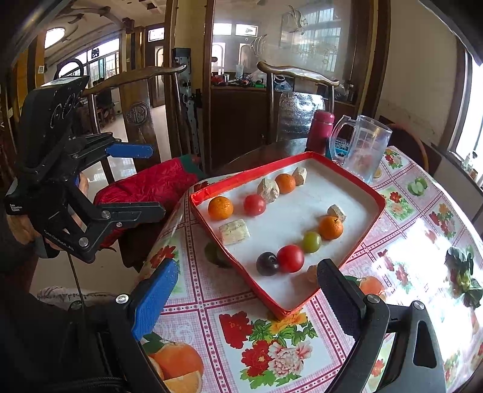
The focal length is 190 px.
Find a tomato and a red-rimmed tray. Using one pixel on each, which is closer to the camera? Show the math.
Tomato: pixel (290, 257), depth ≈ 19.9 cm
Red-rimmed tray: pixel (295, 213), depth ≈ 28.8 cm
Compare the depths: 19.9 < 28.8
Closer to the camera: tomato
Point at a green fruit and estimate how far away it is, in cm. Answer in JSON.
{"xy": [312, 240], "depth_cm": 22.5}
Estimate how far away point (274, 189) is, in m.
0.284
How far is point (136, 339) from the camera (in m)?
0.047
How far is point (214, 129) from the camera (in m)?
1.195
